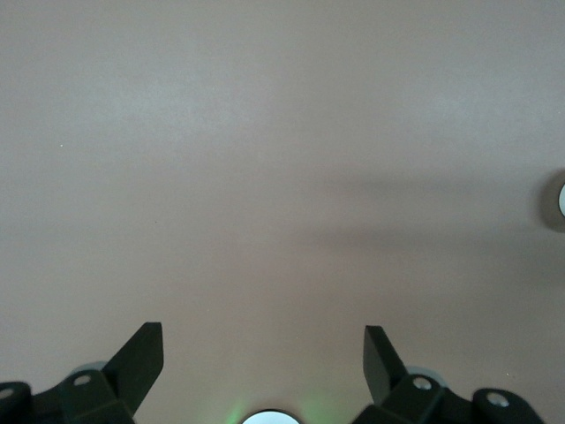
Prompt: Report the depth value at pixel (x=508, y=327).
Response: 0.666 meters

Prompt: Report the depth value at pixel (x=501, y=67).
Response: 0.568 meters

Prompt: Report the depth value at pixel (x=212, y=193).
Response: 0.608 meters

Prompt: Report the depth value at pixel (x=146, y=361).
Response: 0.135 meters

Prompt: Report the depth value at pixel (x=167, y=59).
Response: 0.562 meters

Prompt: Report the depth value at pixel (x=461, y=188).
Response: 0.609 meters

